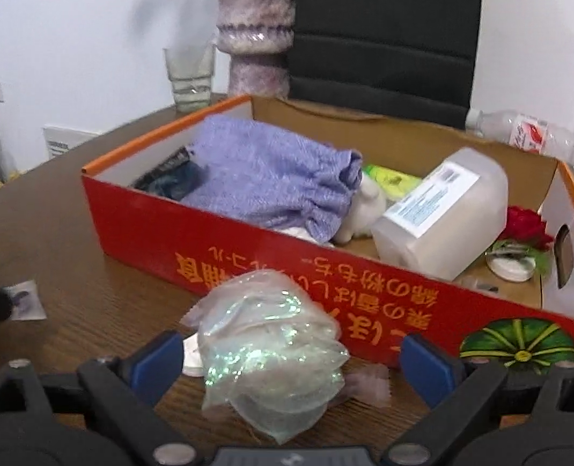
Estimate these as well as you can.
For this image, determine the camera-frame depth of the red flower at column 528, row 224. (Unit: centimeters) 24.7 cm
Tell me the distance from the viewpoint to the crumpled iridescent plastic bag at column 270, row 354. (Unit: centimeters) 15.8 cm
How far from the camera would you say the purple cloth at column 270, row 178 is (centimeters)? 28.0 cm
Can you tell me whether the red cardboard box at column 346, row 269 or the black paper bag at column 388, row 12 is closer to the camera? The red cardboard box
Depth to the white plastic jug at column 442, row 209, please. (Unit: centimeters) 21.0 cm
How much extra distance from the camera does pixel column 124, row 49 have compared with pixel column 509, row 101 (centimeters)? 30.7 cm
